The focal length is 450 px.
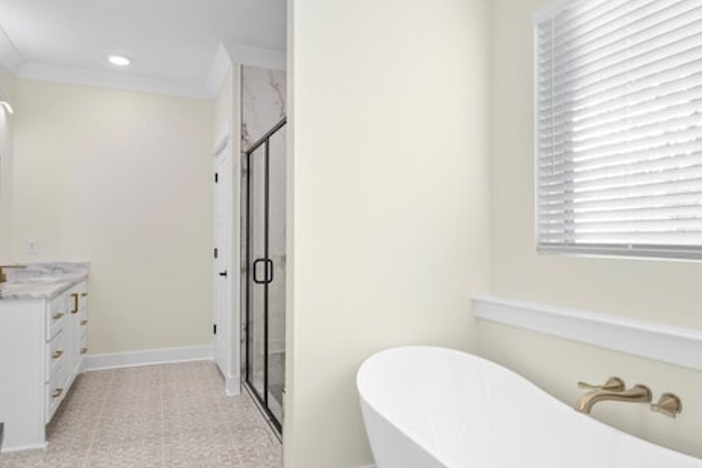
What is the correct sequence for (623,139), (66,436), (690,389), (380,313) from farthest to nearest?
(66,436) → (380,313) → (623,139) → (690,389)

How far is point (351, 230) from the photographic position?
2.06 m

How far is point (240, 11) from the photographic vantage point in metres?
2.91

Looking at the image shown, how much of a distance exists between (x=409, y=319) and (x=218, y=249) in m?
2.43

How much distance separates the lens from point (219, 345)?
3935 mm

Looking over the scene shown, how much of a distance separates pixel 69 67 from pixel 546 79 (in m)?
3.79

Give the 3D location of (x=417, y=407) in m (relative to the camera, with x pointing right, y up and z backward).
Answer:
(0.27, -0.73, -1.90)

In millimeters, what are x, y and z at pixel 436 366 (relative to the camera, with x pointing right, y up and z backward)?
(381, -597, -2053)

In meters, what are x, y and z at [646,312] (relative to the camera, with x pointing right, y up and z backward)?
(1.06, -0.28, -1.68)

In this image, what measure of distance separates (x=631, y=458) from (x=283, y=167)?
7.14ft

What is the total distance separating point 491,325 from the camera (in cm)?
231

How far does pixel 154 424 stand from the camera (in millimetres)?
2784

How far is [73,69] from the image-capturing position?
12.6 feet

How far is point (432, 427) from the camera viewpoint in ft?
6.19

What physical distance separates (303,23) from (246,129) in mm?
1648

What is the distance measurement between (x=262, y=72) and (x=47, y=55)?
69.1 inches

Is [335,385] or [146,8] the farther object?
[146,8]

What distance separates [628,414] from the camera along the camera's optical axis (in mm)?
1691

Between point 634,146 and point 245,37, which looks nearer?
point 634,146

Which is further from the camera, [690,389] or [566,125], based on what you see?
[566,125]

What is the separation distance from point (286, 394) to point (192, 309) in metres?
2.59

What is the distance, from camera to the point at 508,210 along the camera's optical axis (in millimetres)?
2314

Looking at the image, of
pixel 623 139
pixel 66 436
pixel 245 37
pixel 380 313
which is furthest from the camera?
pixel 245 37
